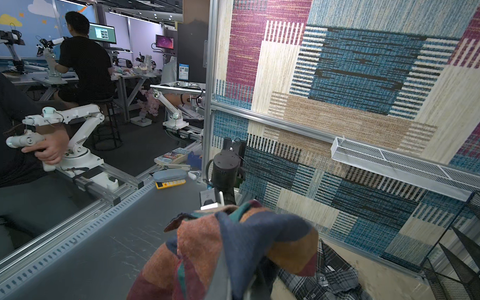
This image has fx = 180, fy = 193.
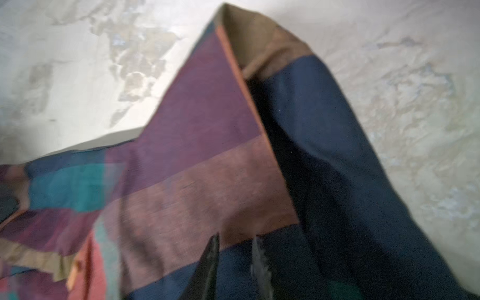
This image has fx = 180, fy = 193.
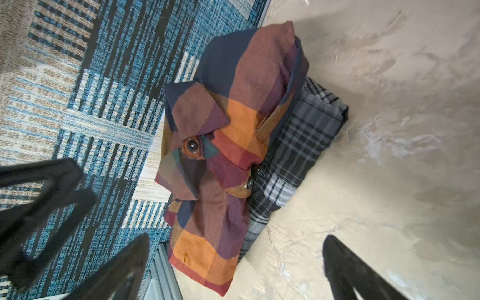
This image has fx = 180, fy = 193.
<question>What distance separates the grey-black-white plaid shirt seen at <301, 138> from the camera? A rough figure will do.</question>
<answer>18 cm</answer>
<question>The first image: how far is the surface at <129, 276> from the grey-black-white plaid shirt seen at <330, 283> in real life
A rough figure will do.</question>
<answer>62 cm</answer>
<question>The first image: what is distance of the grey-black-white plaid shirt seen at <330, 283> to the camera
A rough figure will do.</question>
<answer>56 cm</answer>
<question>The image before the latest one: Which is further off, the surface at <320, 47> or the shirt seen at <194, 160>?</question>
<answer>the surface at <320, 47></answer>
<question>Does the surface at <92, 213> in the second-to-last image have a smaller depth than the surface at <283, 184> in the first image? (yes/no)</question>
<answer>yes</answer>
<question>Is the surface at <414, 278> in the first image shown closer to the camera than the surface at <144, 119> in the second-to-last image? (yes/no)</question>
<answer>no</answer>
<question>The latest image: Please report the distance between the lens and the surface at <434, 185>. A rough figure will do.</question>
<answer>14 cm</answer>
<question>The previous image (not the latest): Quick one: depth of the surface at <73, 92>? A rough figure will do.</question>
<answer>23 cm</answer>
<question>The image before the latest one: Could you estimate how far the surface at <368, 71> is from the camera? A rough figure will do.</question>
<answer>11 cm</answer>
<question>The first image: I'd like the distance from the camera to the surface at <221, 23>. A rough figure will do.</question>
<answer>68 cm</answer>
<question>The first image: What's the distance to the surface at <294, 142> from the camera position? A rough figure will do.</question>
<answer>75 cm</answer>
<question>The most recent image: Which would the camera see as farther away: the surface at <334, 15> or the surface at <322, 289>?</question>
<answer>the surface at <334, 15></answer>
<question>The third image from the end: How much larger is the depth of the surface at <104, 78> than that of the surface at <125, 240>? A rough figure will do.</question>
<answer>155 cm</answer>
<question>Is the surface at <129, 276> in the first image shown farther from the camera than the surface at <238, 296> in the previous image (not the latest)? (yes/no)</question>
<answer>yes</answer>
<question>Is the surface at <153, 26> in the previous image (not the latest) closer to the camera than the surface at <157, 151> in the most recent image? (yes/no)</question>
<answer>yes</answer>
